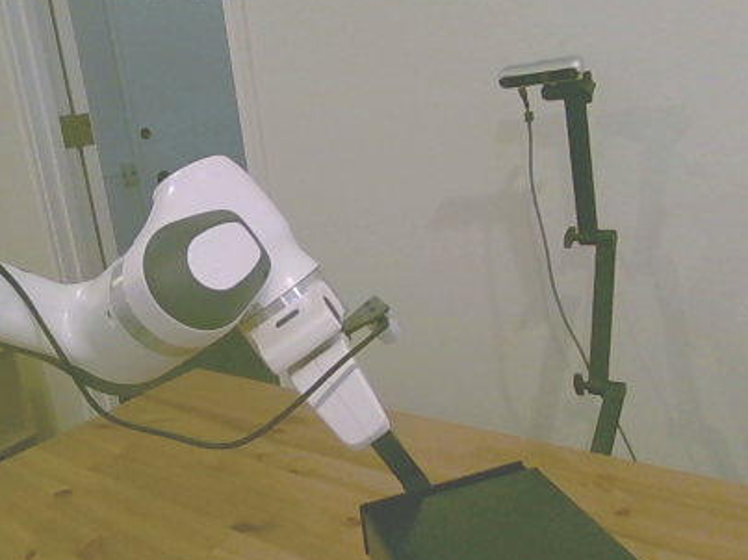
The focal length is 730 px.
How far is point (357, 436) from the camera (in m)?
0.54
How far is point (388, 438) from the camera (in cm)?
62.0
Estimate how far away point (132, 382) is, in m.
0.58
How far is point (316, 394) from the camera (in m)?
0.54
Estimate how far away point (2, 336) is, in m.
0.53
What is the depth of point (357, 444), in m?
0.54
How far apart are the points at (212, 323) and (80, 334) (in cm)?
12.0
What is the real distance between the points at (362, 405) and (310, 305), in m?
0.09
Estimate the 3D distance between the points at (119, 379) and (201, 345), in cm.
8.7
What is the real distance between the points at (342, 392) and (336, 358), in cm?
2.5
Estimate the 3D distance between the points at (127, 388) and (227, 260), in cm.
14.8
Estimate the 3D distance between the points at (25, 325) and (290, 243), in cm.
21.5
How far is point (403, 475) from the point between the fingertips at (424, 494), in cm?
3.2
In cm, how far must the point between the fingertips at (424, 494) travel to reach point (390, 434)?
7.1
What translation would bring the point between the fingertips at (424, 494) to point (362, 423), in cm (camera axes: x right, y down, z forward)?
-6.2, -8.3, -11.0
